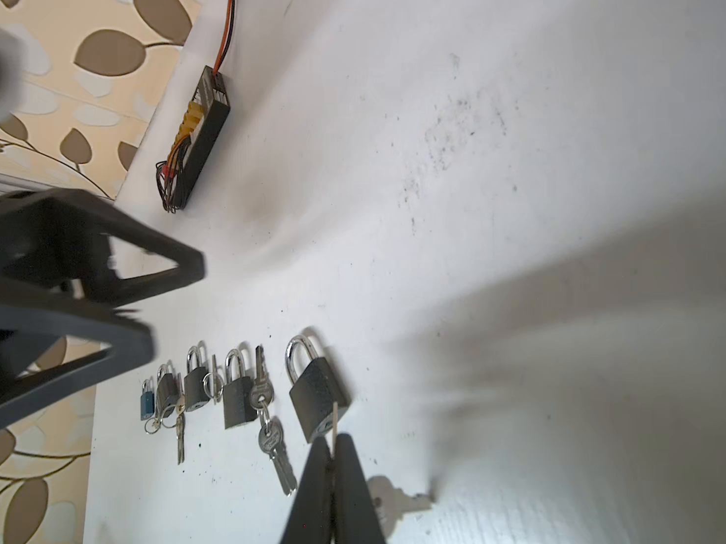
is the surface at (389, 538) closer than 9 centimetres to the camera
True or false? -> False.
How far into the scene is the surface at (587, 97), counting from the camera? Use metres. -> Roughly 0.114 metres.
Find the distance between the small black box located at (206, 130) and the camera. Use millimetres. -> Roughly 326 millimetres.
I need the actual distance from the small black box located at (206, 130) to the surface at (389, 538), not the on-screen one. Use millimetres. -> Roughly 349 millimetres.
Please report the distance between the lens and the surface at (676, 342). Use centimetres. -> Roughly 9.5 centimetres.
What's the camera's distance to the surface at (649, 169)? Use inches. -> Roughly 4.0 inches.
